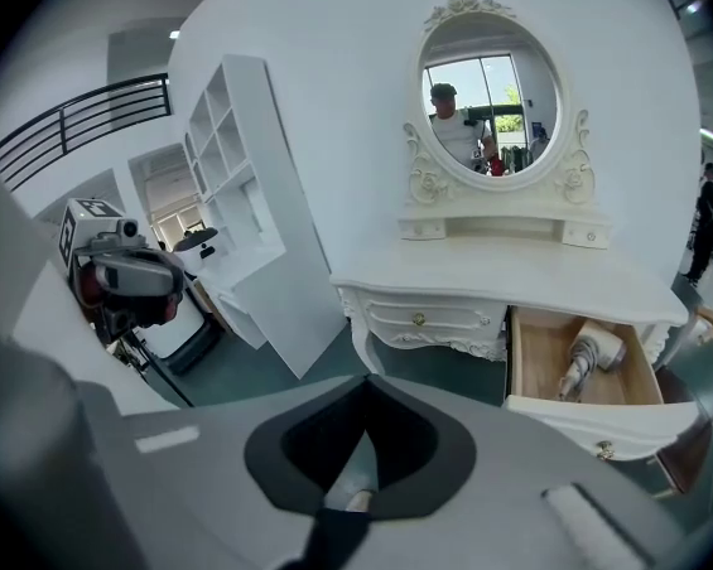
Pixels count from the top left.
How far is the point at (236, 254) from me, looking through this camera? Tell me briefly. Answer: About 150.1 cm.
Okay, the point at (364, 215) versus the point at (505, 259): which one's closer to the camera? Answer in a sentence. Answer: I'd say the point at (505, 259).
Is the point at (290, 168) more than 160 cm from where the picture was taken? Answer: No
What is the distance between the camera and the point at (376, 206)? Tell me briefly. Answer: About 87.2 cm.
